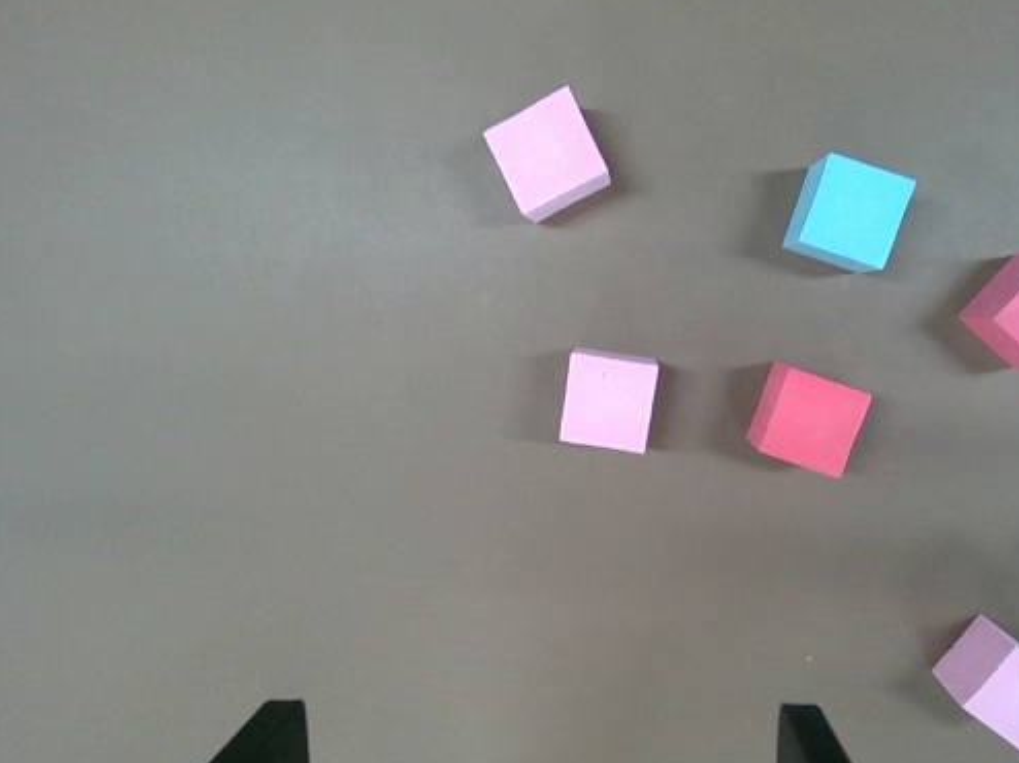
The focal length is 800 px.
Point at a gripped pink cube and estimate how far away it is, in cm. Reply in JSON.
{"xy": [991, 675], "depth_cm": 57.0}
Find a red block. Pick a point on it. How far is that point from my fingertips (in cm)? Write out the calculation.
Where the fingertips would meet: pixel (542, 750), depth ≈ 16.4 cm
Red block: pixel (807, 419), depth ≈ 54.3 cm
Ahead = object depth − fingertip depth = 54.3 − 16.4 = 37.9 cm
Right of the fingertips ≈ 15.6 cm
Down from the fingertips ≈ -8.1 cm
Straight-line distance = √(ahead² + right² + down²) = √(37.9² + 15.6² + (-8.1)²) = 41.8 cm
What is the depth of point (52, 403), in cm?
62.9
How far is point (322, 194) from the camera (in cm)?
59.1
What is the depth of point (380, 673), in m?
0.657
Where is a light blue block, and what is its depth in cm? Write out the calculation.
Pixel: (855, 203)
Opposite edges: (832, 262), (867, 163)
Size in the image = √((867 − 832)² + (262 − 163)²) = 105 px
Actual size ≈ 6.5 cm
Depth = focal length × actual size / size in the image = 800 × 6.5 / 105 = 49.5 cm
